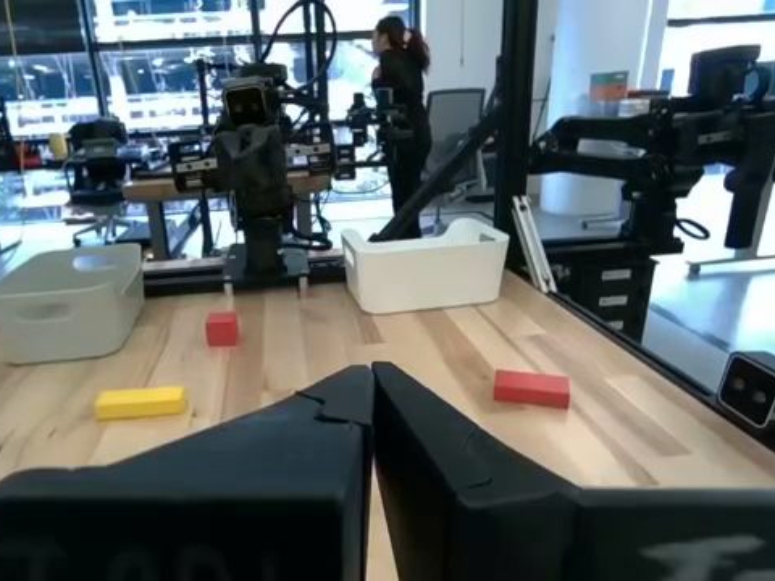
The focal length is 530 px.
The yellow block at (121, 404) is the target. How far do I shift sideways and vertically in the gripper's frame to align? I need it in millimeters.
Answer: Shift 181 mm to the left and 187 mm down.
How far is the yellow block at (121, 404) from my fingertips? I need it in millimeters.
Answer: Around 393 mm to the yellow block at (121, 404).
